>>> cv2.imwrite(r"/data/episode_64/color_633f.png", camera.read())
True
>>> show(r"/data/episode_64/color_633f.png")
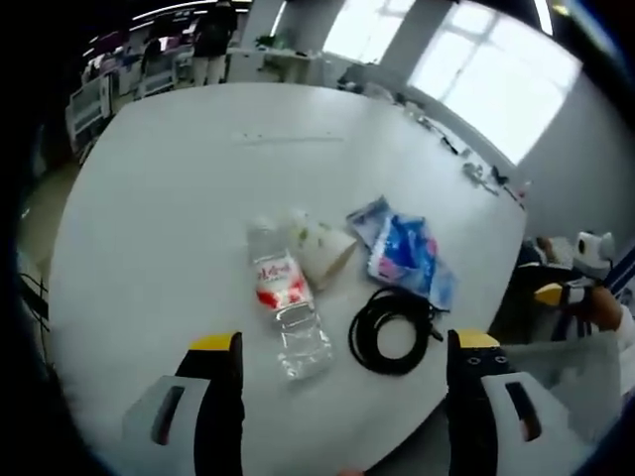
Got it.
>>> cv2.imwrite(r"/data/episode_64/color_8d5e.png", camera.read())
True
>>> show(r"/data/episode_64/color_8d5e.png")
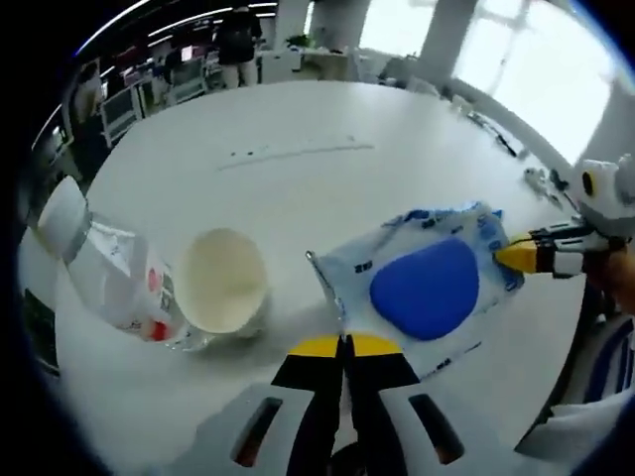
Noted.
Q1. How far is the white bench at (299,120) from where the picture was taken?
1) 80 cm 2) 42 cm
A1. 2

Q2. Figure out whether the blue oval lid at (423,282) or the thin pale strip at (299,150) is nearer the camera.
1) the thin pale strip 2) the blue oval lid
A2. 2

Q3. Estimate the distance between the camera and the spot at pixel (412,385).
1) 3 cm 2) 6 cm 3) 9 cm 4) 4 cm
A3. 2

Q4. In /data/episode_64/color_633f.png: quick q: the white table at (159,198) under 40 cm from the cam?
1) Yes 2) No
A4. 1

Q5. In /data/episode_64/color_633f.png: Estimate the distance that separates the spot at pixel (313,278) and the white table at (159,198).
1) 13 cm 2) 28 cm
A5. 2

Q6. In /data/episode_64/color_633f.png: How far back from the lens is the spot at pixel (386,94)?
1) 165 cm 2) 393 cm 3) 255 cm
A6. 1

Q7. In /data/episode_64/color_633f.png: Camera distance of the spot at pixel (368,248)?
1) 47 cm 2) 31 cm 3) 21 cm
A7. 2

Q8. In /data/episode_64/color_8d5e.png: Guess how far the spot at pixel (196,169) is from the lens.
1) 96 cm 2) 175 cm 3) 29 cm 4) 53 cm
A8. 3

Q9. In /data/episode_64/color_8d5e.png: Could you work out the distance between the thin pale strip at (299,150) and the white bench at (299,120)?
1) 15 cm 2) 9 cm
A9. 1

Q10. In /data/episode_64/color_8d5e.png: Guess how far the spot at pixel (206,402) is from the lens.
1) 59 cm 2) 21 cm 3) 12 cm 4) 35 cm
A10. 3

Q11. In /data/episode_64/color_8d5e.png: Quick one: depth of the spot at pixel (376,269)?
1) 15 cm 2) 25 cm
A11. 1

